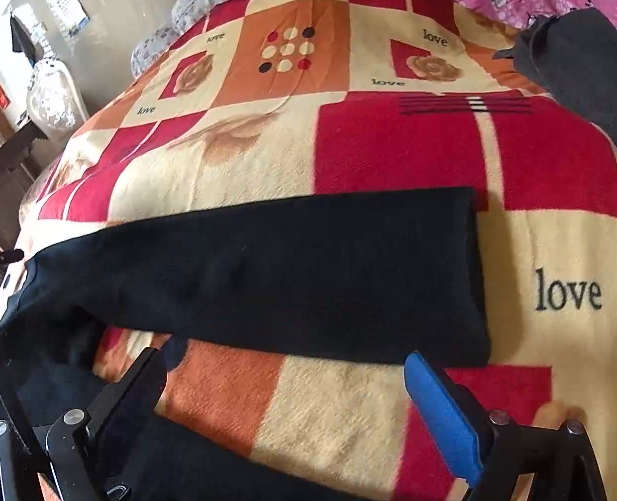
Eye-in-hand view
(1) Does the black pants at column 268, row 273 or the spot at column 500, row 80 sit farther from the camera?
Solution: the spot at column 500, row 80
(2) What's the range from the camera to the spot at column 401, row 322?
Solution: roughly 6.4 inches
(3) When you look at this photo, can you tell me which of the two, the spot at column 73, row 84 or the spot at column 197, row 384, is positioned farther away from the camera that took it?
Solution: the spot at column 73, row 84
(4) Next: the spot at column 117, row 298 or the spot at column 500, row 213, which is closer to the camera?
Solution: the spot at column 500, row 213
